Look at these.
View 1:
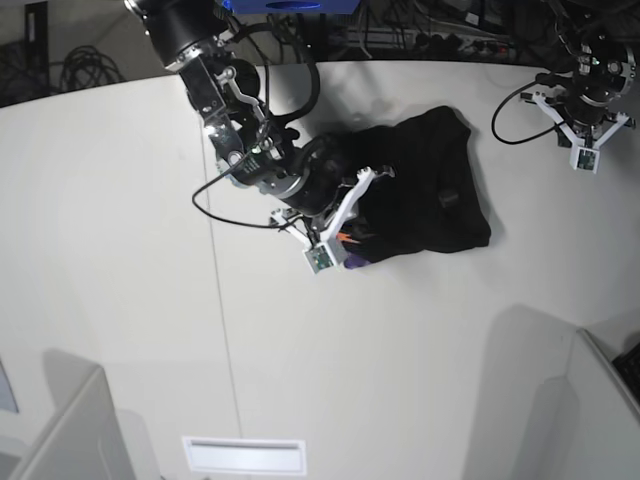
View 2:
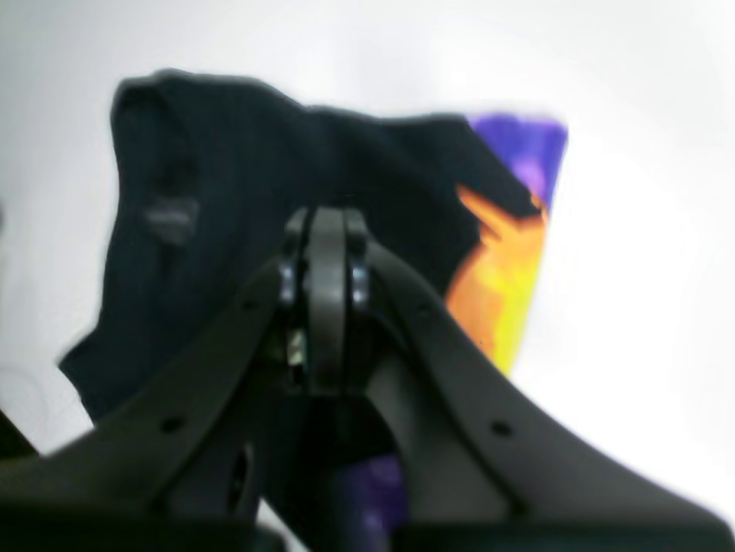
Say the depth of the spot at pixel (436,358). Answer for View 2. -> 7 centimeters
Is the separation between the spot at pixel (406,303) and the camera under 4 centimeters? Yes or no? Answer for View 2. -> No
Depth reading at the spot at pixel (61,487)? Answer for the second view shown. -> 5 centimeters
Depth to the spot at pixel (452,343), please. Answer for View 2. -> 8 centimeters
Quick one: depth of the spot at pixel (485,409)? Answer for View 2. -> 6 centimeters
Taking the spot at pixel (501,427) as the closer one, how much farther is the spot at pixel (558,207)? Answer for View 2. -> 17 centimeters
